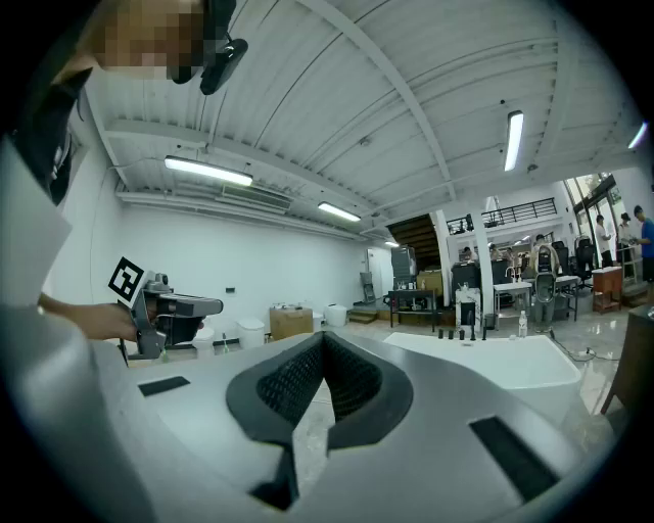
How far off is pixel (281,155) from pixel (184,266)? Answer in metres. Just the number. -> 2.557
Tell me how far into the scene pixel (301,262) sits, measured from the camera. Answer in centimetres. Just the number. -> 390.4
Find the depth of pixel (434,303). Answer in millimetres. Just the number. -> 2839
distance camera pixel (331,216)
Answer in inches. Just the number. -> 157.4
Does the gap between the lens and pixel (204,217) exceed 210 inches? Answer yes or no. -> No
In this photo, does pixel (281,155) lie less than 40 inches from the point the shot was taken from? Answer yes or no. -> No
